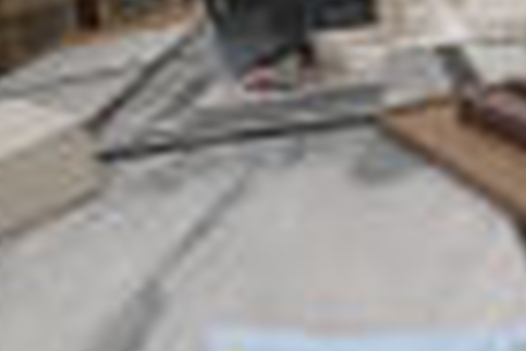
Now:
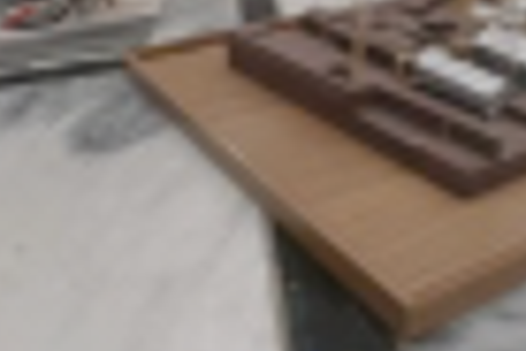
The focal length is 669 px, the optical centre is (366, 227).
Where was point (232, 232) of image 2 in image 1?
[492, 229]
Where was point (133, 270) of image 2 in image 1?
[430, 253]
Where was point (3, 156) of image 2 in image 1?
[298, 186]
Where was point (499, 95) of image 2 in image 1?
out of view
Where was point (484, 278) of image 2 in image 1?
out of view
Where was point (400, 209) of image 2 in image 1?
out of view
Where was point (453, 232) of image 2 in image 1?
out of view
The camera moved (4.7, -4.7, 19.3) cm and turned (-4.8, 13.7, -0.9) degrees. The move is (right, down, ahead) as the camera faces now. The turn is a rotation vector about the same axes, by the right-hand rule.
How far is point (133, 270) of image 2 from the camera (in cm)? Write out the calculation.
In image 1: (430, 253)
Lens distortion: too large to triangulate
Estimated depth: about 33.8 cm
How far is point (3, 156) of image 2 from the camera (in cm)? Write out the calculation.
In image 1: (298, 186)
Lens distortion: too large to triangulate
Estimated depth: about 45.2 cm
